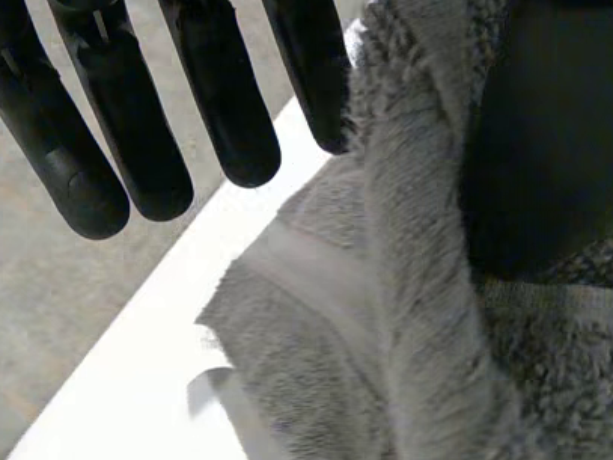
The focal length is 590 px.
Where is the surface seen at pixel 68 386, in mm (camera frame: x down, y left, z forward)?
(161, 244, 587)

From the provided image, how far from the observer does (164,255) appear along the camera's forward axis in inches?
24.67

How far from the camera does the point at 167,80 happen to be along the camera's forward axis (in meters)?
0.60

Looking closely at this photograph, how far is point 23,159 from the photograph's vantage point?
0.56 meters

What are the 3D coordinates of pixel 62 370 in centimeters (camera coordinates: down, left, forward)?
(14.8, 25.7, 60.3)

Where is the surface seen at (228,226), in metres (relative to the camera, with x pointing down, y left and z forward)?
(-0.003, 0.070, 0.527)

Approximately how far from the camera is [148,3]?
0.59 m

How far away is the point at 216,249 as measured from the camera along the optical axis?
1.684 feet

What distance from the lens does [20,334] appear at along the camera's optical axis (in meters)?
0.58

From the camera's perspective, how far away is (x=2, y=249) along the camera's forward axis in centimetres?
56.6

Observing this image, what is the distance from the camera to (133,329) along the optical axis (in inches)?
21.65

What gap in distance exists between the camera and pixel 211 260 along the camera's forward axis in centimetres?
50.6

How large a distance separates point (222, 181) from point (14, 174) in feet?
0.69

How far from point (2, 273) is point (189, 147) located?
228 mm
